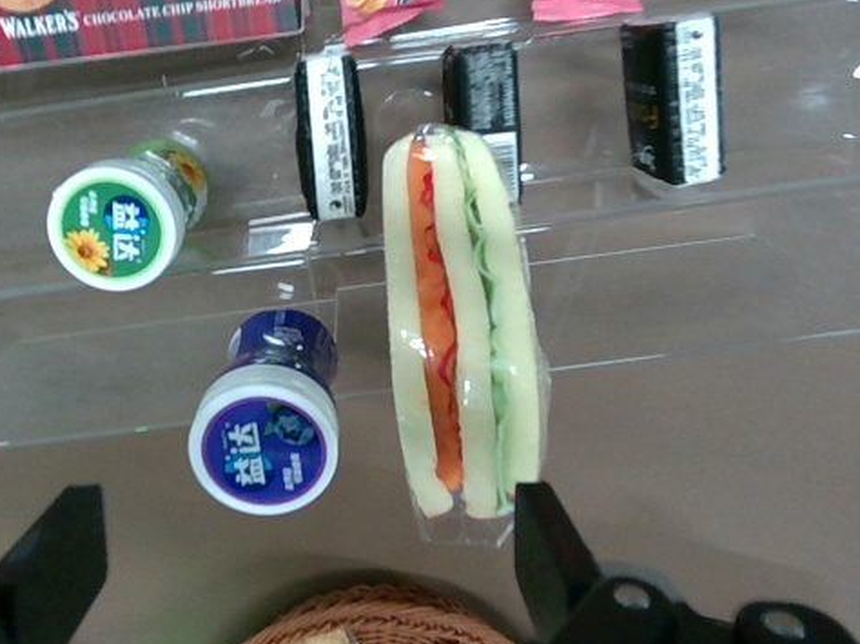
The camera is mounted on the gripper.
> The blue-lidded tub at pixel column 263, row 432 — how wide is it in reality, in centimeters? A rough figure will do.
5
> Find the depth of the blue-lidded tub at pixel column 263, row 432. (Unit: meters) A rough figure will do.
0.25
